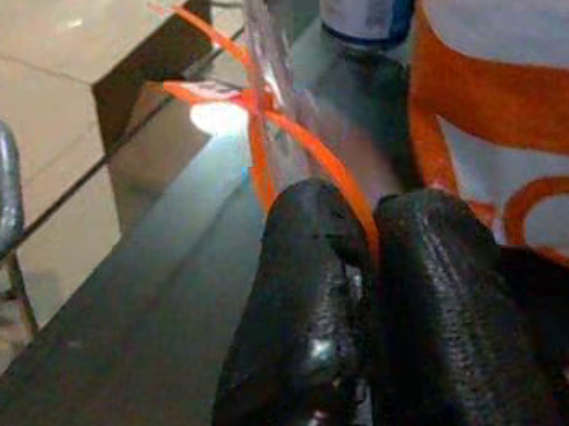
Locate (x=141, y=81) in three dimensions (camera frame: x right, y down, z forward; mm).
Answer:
(-182, -167, 823)

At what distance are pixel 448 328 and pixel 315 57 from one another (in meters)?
0.353

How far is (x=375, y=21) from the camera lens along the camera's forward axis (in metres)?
0.381

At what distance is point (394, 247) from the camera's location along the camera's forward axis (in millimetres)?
77

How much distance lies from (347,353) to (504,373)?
1.4cm

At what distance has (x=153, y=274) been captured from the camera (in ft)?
0.922

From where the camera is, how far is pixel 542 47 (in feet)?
0.690

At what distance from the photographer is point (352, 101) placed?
0.367 meters

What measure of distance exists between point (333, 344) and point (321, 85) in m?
0.330

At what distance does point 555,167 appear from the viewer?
0.756 ft

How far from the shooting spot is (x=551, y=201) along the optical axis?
0.239 metres

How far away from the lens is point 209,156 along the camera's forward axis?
33.4 centimetres

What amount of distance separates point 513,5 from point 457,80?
3.9 cm

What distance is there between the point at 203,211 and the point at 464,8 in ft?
0.487

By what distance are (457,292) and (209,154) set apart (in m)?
0.277

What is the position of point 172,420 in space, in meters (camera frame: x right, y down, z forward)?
(-0.039, 0.072, 0.236)

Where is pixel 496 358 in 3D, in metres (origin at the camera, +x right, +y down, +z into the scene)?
(0.019, 0.013, 0.060)

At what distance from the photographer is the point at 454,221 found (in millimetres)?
78
